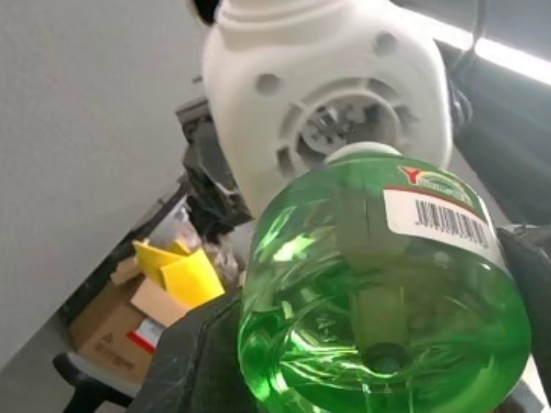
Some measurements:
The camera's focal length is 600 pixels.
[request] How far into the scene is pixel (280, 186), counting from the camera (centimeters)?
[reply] 14.4 centimeters.
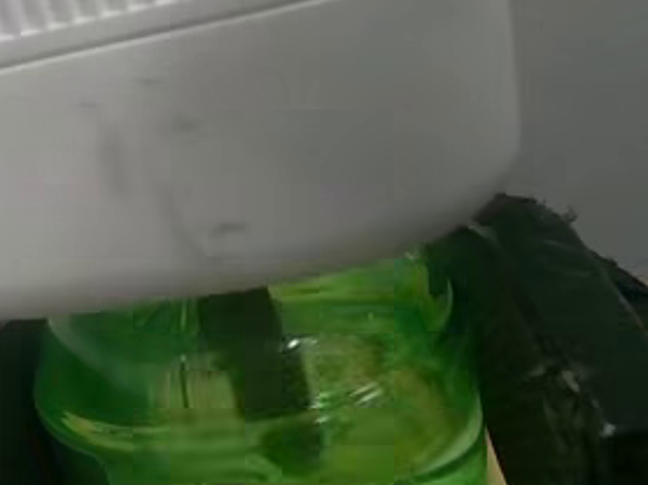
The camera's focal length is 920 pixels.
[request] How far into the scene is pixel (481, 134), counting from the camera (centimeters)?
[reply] 6.4 centimeters.
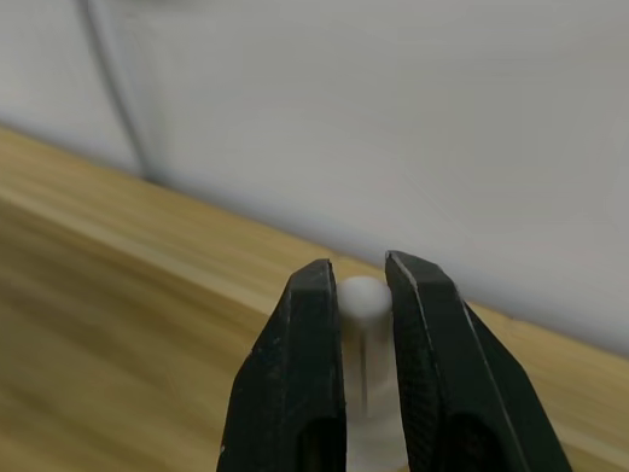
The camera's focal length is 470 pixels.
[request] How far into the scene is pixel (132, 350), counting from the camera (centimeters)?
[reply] 23.5 centimeters.
